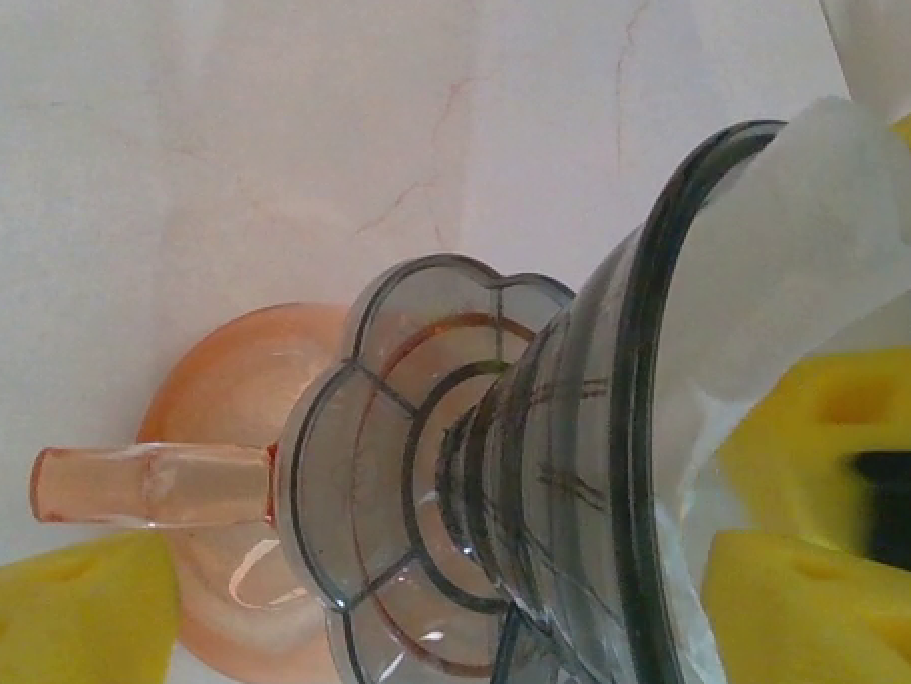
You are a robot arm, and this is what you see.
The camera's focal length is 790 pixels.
[request] A guess about which side of the orange cup at pixel x=217, y=400 the white coffee filter at pixel x=809, y=257 is on turned out correct. Which side was guessed, right or left?
[reply] right
[request] Viewing the camera frame through a mirror by mistake, on which side of the gripper would the white coffee filter at pixel x=809, y=257 seem to be, left or right?
[reply] left
[request] Which gripper side, left or right, should face away from the orange cup at pixel x=217, y=400 for a sideways push, as the camera sees it?
[reply] right
[request] If a robot cleared objects in order of distance from the camera, nearest first, would the orange cup at pixel x=217, y=400 be cleared before the white coffee filter at pixel x=809, y=257?
[reply] no
